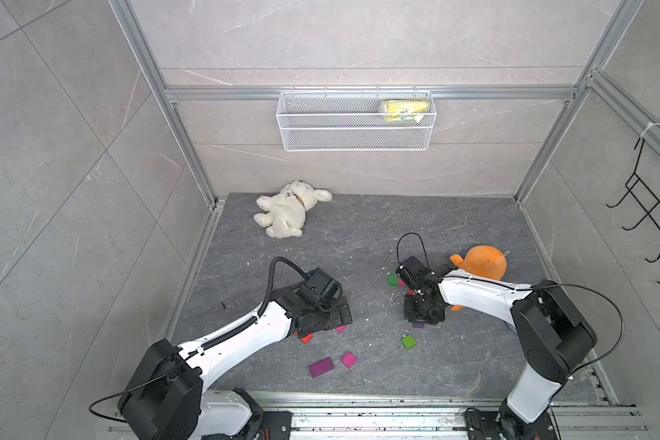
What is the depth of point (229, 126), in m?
1.036
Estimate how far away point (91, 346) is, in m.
0.710
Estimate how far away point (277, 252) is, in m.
1.078
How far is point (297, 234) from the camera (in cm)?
107.6
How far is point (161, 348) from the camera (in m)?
0.443
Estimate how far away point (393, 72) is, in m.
0.910
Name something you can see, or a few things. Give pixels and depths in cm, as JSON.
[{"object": "green cube block", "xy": [409, 342], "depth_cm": 87.7}, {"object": "purple rectangular block", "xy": [319, 368], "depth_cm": 83.7}, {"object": "pink cube block", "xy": [349, 360], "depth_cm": 84.8}, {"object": "white plush dog", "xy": [284, 218], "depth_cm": 104.4}, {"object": "white wire mesh basket", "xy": [377, 120], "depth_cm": 91.5}, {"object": "yellow sponge in basket", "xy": [393, 110], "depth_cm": 87.0}]
